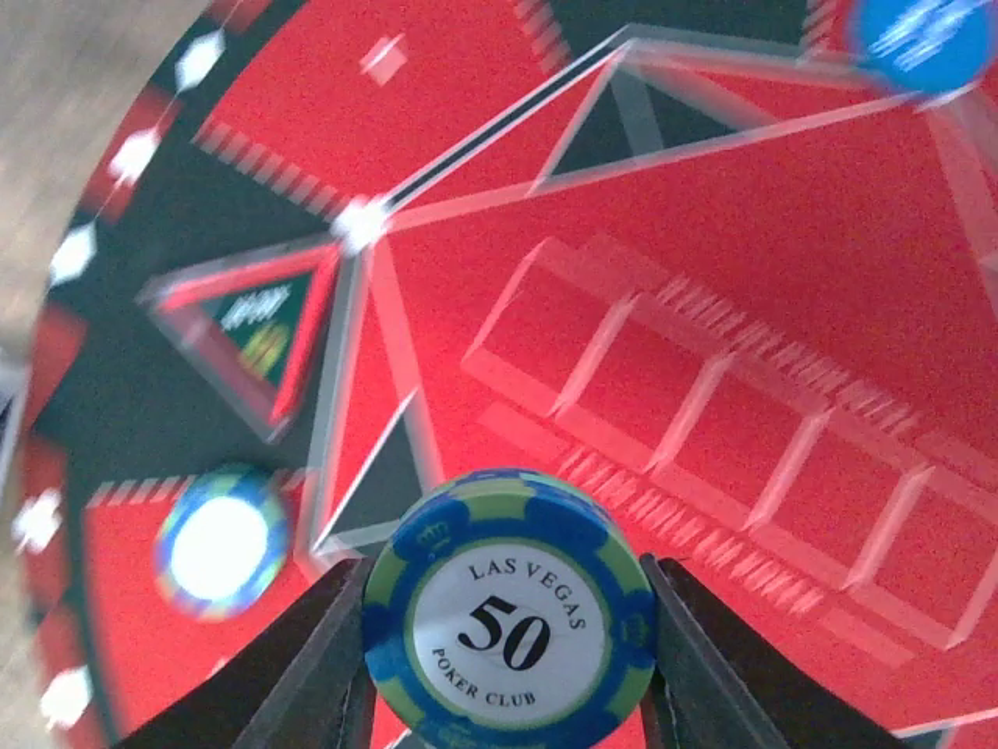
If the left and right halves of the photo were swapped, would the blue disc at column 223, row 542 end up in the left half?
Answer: no
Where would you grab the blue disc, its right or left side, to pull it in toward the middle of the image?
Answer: right
